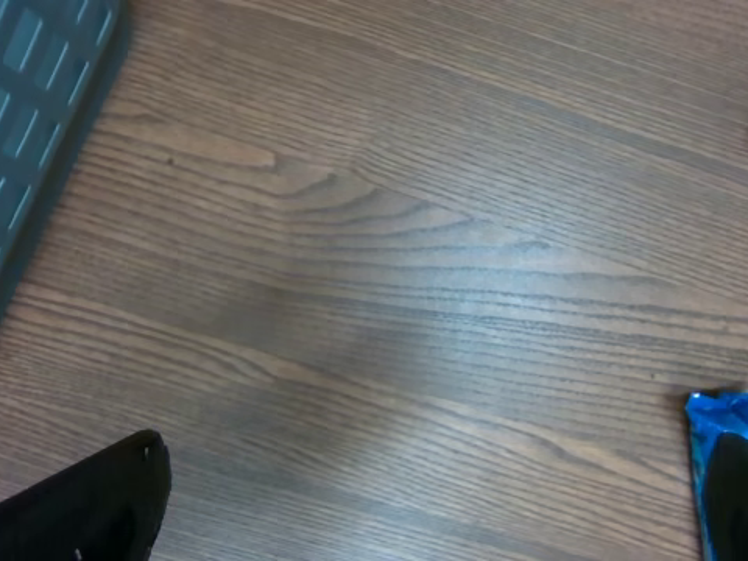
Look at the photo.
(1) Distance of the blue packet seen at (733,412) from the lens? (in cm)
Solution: 33.6 cm
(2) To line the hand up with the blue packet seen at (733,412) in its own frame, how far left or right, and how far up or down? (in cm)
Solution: right by 20.4 cm, down by 15.4 cm
